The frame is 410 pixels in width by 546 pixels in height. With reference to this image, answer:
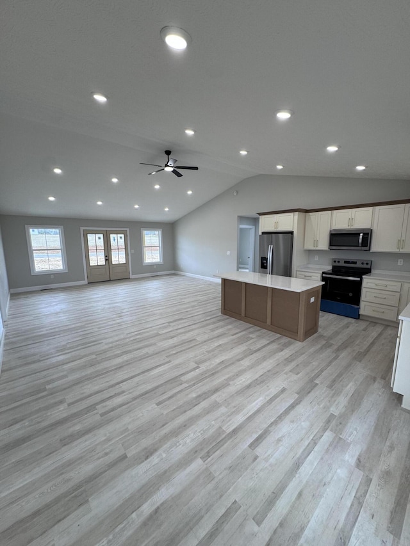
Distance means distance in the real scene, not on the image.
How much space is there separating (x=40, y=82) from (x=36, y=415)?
304cm

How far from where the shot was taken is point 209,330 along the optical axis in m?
4.03

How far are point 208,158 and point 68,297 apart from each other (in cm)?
533

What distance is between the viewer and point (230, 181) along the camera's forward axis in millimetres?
7086

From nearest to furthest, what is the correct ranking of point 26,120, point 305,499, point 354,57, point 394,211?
point 354,57 < point 305,499 < point 26,120 < point 394,211

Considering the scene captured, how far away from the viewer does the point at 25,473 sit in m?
1.61

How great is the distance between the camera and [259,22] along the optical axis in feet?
3.59

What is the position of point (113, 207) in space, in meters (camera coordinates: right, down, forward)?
(-3.00, -2.17, 7.45)

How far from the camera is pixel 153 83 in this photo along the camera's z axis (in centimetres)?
182

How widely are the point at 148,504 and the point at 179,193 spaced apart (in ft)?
23.1

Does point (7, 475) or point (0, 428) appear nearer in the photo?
point (7, 475)

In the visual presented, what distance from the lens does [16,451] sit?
1778 mm

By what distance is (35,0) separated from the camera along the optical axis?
111cm

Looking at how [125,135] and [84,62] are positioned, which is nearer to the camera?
[84,62]

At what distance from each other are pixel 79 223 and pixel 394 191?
888cm

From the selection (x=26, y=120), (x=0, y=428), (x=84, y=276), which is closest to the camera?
(x=0, y=428)

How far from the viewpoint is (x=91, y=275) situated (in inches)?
335

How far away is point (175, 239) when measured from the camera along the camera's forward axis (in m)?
10.3

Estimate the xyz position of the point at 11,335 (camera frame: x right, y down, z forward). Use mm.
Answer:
(-3399, 1090, 3967)

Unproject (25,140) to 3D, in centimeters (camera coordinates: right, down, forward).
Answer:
(-304, -225, 384)

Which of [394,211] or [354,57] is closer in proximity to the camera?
[354,57]

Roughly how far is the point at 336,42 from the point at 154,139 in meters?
3.14

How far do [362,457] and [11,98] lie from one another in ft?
15.9
